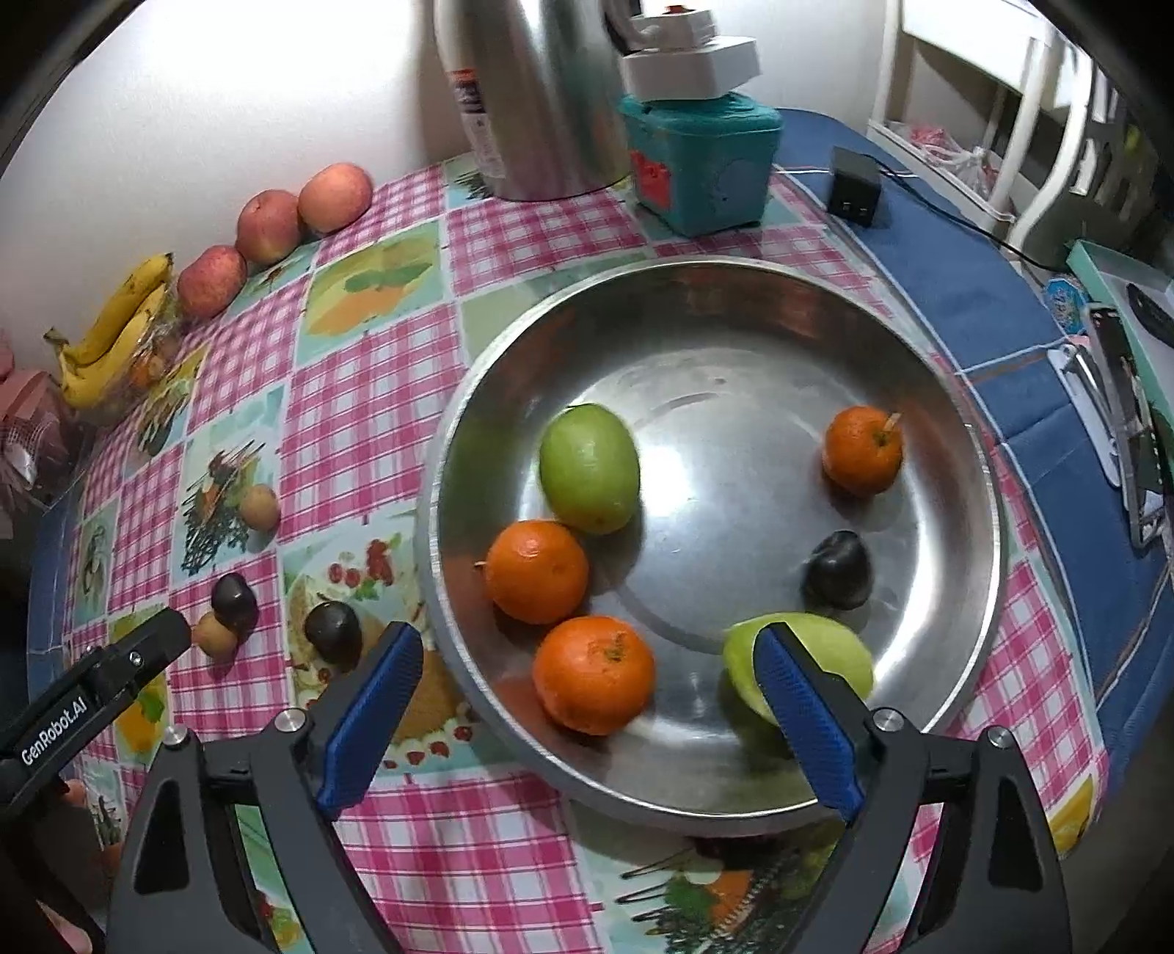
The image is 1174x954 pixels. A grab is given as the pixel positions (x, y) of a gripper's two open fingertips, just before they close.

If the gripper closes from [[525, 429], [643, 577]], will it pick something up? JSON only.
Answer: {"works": true}

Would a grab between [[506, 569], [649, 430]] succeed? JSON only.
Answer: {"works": false, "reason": "finger_hits_object"}

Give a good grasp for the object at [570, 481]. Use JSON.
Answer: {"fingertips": [[517, 503], [656, 554]]}

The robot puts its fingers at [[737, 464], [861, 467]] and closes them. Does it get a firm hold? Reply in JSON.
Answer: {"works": false, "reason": "misses"}

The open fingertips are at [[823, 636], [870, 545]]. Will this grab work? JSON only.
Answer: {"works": true}

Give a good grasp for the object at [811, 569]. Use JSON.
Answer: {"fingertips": [[803, 520], [860, 637]]}

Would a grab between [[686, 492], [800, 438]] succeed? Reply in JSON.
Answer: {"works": false, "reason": "misses"}

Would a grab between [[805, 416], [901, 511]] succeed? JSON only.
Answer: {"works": true}

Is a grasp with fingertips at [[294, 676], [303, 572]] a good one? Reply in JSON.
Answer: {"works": false, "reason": "misses"}

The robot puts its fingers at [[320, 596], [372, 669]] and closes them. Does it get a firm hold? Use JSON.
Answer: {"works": true}

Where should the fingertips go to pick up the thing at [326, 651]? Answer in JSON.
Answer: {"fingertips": [[337, 690], [352, 580]]}

